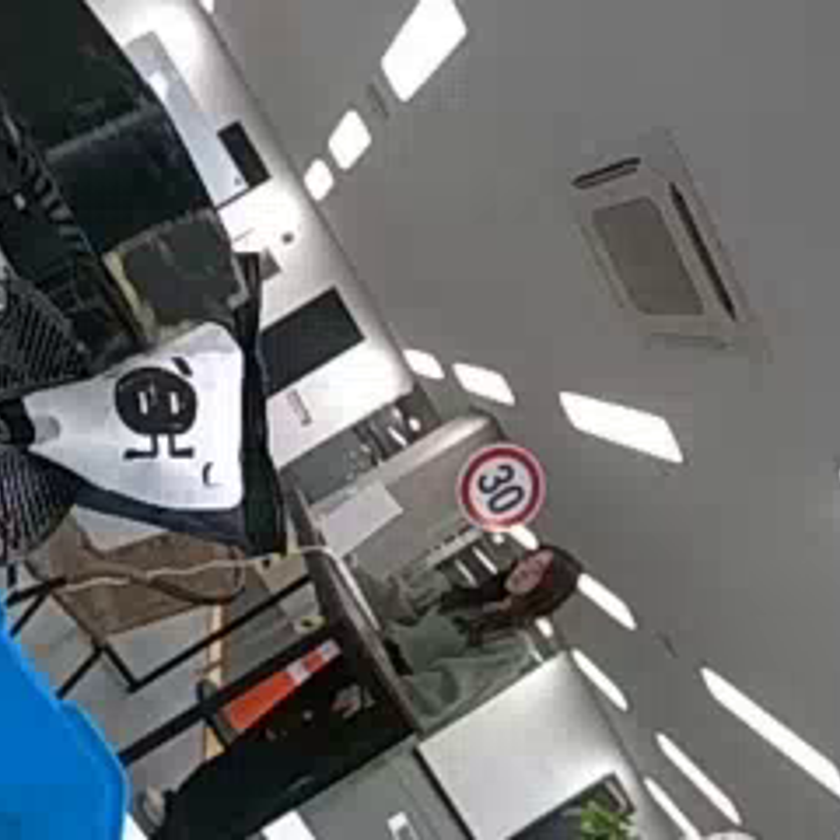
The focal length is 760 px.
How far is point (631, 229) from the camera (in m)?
3.13
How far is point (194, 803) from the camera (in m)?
2.21
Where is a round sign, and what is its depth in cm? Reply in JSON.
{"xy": [502, 481], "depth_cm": 391.0}
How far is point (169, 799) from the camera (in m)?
2.38
